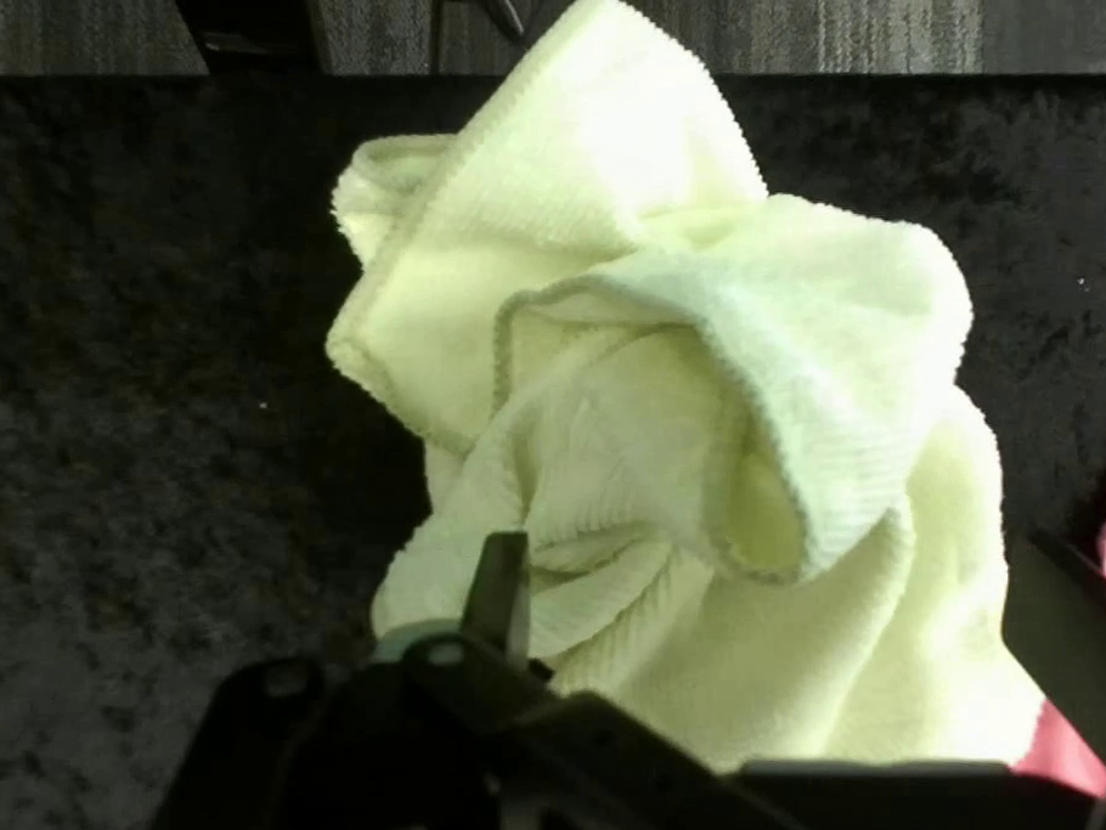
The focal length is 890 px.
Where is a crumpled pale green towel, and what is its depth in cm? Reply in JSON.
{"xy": [672, 366], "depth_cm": 17.3}
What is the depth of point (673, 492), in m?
0.166
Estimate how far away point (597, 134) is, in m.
0.204
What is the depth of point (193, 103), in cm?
21.6
